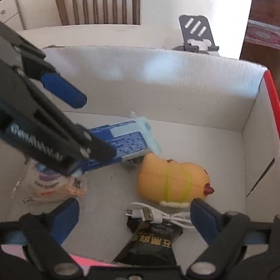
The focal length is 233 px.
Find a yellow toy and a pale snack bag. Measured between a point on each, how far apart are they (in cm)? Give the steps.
Yellow toy: pixel (172, 181), depth ≈ 21.2 cm
Pale snack bag: pixel (50, 184), depth ≈ 21.4 cm
Difference in the image plane ≈ 11.7 cm
Depth difference = 21.4 − 21.2 = 0.2 cm
Distance = √(difference in the image plane² + depth difference²) = √(11.7² + 0.2²) = 11.7 cm
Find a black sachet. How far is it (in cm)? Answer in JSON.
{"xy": [153, 243], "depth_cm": 17.7}
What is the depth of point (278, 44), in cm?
199.0
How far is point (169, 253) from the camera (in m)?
0.171
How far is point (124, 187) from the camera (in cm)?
25.6
